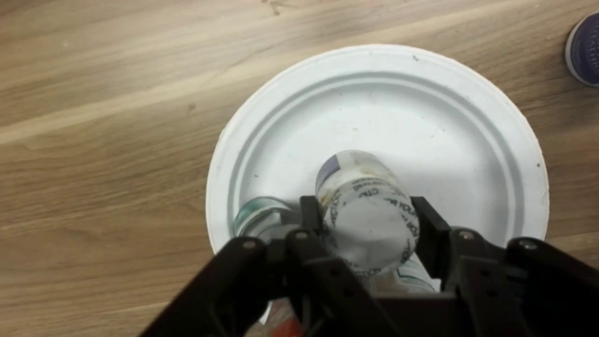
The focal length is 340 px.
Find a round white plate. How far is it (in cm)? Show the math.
Pixel: (406, 124)
Edges: (215, 149), (539, 143)
Apparent span = √((539 - 215)² + (149 - 143)²) = 324 px
True span ≈ 19.8 cm
Distance from the camera = focal length × true span / apparent span = 340 × 19.8 / 324 = 20.8 cm
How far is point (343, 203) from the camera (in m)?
0.141
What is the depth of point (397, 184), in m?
0.153
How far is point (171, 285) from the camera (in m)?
0.273
